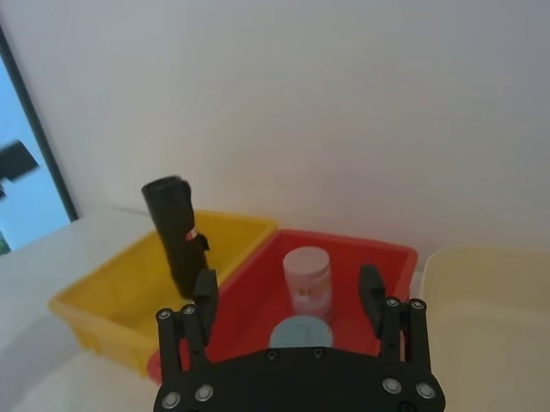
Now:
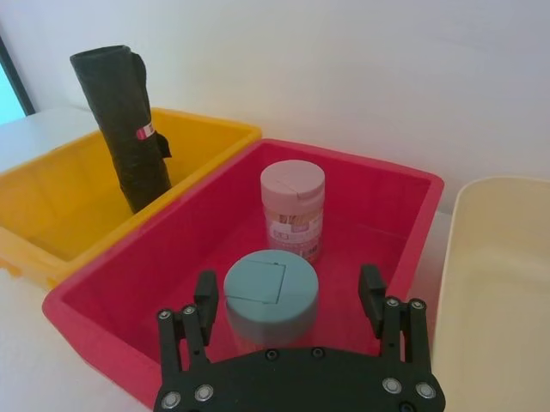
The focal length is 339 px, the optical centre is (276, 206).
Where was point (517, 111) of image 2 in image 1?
[462, 196]
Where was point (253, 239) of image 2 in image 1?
[279, 310]
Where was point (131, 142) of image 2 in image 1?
[181, 244]
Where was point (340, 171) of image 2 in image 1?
[341, 250]
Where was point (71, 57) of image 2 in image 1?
[142, 189]
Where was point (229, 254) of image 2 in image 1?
[262, 324]
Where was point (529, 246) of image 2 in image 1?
[492, 296]
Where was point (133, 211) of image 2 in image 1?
[182, 295]
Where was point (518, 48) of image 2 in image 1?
[451, 156]
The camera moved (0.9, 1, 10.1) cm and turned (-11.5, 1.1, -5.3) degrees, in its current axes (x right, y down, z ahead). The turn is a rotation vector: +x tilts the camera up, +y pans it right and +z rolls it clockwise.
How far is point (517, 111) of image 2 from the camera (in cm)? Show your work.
Same point in image 1: (462, 196)
Lens distortion: small
Without the rotation = (462, 196) rotated by (11.5, -1.1, 5.3) degrees = (461, 145)
Disparity in x = 461 - 517 = -56 px
Pixels from centre = 461 - 276 = 185 px
Depth = (focal length * move right - pixels from centre * move ahead) / disparity = (339 * 0.9 - 185 * 10.1) / (-56) = (305.1 - 1868.5) / (-56) = -1563.4 / (-56) = 27.9 cm
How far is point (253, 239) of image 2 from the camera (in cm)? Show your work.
Same point in image 1: (279, 310)
Lens distortion: small
Without the rotation = (279, 310) rotated by (11.5, -1.1, 5.3) degrees = (266, 239)
Disparity in x = 266 - 253 = 13 px
Pixels from centre = 266 - 276 = -10 px
Depth = (focal length * move right - pixels from centre * move ahead) / disparity = (339 * 0.9 - (-10) * 10.1) / 13 = (305.1 - (-101)) / 13 = 406.1 / 13 = 31.2 cm
